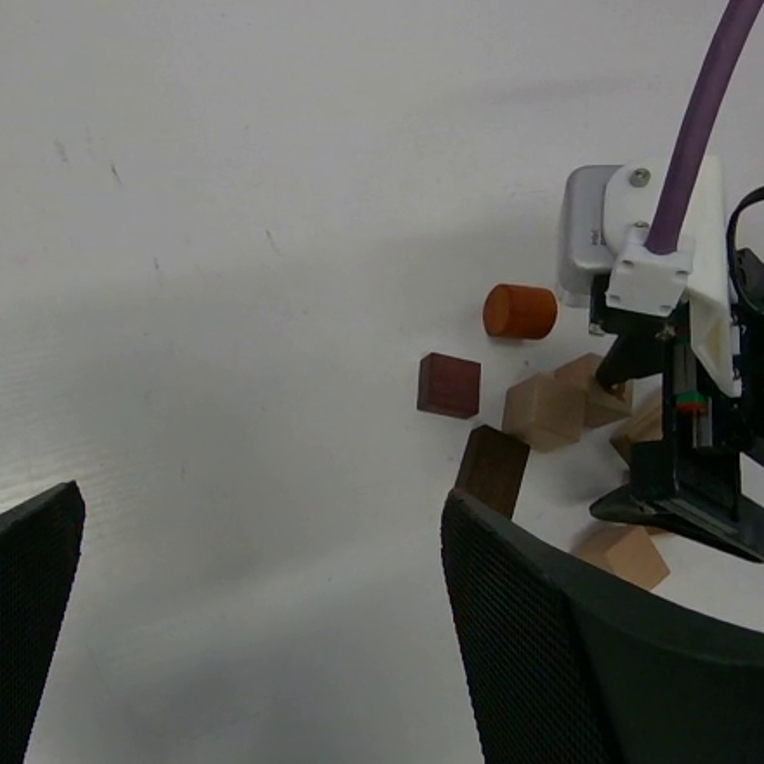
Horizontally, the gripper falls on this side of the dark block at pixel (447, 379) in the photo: left
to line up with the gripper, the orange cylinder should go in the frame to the left.
